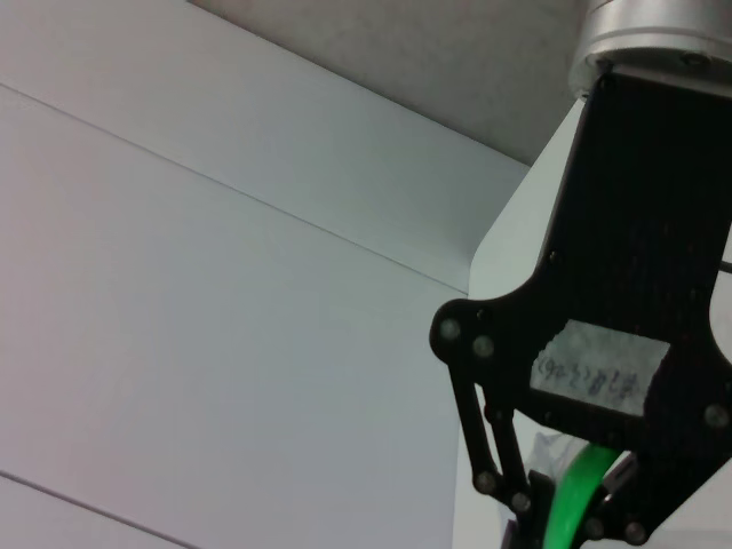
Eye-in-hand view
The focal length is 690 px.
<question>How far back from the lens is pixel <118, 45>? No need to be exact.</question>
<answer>about 77 centimetres</answer>
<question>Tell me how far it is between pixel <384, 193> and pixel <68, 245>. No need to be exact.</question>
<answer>about 39 centimetres</answer>
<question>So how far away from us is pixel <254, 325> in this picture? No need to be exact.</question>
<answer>about 61 centimetres</answer>
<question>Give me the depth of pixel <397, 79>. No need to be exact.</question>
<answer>about 97 centimetres</answer>
